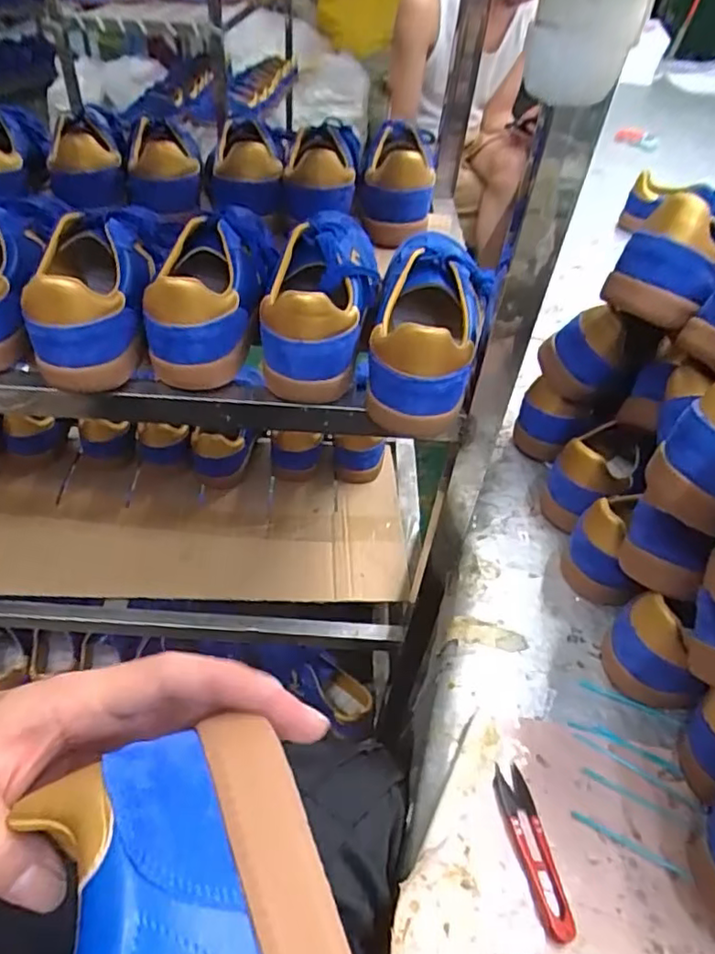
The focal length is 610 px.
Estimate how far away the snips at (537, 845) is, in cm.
40.4
